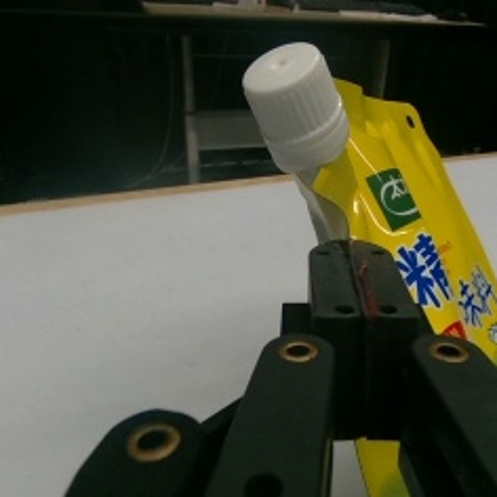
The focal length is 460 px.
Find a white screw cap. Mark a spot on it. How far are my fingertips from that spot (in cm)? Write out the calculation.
Where the fingertips would meet: at (340, 283), depth ≈ 11.4 cm
White screw cap: at (295, 102), depth ≈ 11.9 cm
Ahead = object depth − fingertip depth = 11.9 − 11.4 = 0.5 cm
Right of the fingertips ≈ -1.1 cm
Down from the fingertips ≈ -4.7 cm
Distance = √(ahead² + right² + down²) = √(0.5² + (-1.1)² + (-4.7)²) = 4.9 cm
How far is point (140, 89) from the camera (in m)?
1.648
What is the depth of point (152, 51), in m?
1.576
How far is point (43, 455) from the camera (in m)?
0.216
